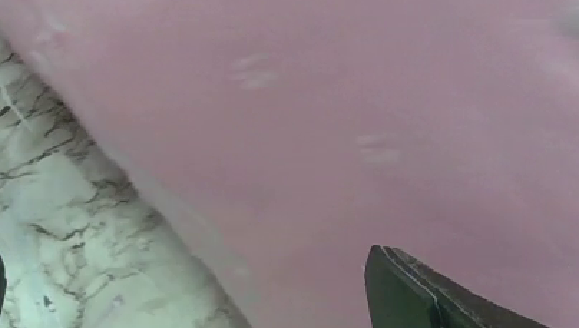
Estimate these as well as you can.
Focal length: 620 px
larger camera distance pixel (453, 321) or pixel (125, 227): pixel (125, 227)
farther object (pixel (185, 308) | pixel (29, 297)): pixel (185, 308)
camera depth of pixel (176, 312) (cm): 33.4
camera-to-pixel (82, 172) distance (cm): 30.4
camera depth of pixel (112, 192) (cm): 31.6
